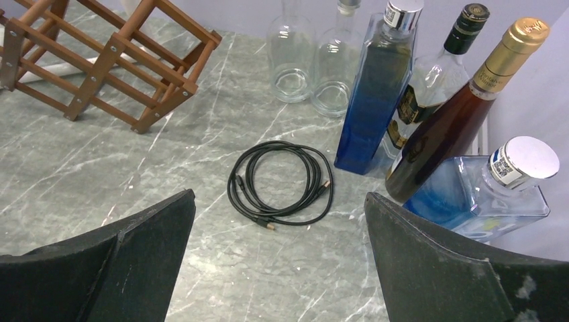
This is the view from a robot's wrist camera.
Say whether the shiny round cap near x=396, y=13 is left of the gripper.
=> no
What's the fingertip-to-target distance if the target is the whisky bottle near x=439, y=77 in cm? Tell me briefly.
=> Estimated at 33.2 cm.
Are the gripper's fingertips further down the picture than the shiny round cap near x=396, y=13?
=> Yes.
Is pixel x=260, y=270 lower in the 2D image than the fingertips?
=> Yes.
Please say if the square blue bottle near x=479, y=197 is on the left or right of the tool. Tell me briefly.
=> My answer: right.
